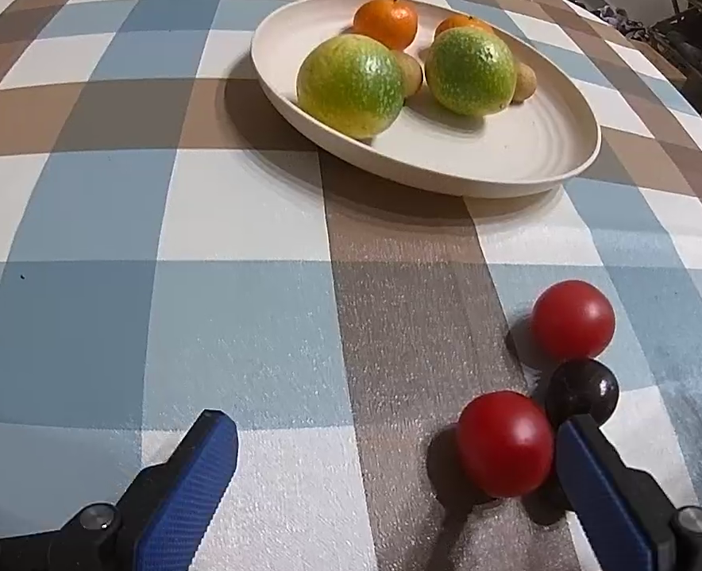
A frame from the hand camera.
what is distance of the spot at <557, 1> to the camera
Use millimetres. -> Close to 487 millimetres.
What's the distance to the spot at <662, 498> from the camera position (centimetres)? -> Depth: 7.2 centimetres.
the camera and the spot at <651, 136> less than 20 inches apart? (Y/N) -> Y
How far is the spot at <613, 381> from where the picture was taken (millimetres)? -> About 145 millimetres.
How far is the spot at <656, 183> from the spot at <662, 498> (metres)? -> It comes to 0.268 metres.
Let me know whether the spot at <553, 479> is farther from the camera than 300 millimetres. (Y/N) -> N
